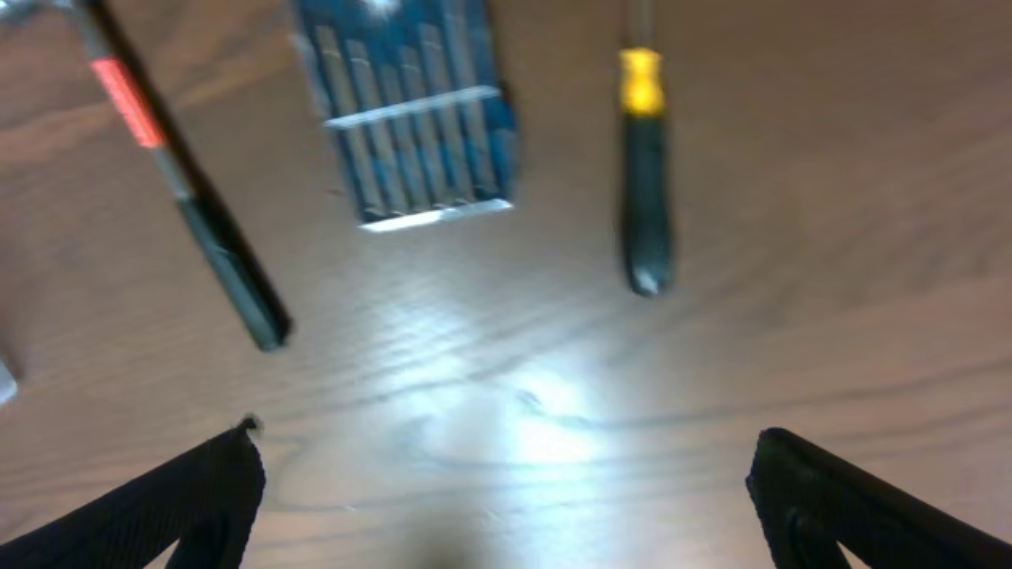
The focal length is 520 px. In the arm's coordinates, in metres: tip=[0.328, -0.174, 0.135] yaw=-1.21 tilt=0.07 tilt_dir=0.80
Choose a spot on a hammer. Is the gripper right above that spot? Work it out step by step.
Hammer: pixel (117, 68)
Spot straight below the gripper: (512, 243)
Gap right in the image ≈ -0.156 m
Gap up in the image ≈ 0.073 m
Image right, in the arm's axes = (cos(yaw), sin(yaw)) = (cos(-1.21), sin(-1.21)) = (0.353, -0.936)
Image up, in the arm's axes = (-sin(yaw), cos(yaw)) = (0.936, 0.353)
Move = gap right · image right + gap up · image up = -0.156 · (0.353, -0.936) + 0.073 · (0.936, 0.353) = (0.013, 0.172) m
New position = tip + move = (0.328, -0.174) + (0.013, 0.172) = (0.341, -0.002) m
Distance to move = √(0.013² + 0.172²) = 0.172 m
Lined up (within 0.02 m)? 0.172 ≥ 0.02, so no
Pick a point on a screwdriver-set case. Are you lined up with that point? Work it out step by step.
Screwdriver-set case: pixel (419, 124)
Spot straight below the gripper: (512, 243)
Gap right in the image ≈ -0.037 m
Gap up in the image ≈ 0.051 m
Image right, in the arm's axes = (cos(yaw), sin(yaw)) = (cos(-1.21), sin(-1.21)) = (0.353, -0.936)
Image up, in the arm's axes = (-sin(yaw), cos(yaw)) = (0.936, 0.353)
Move = gap right · image right + gap up · image up = -0.037 · (0.353, -0.936) + 0.051 · (0.936, 0.353) = (0.035, 0.053) m
New position = tip + move = (0.328, -0.174) + (0.035, 0.053) = (0.363, -0.121) m
Distance to move = √(0.035² + 0.053²) = 0.064 m
Lined up (within 0.02 m)? 0.064 ≥ 0.02, so no
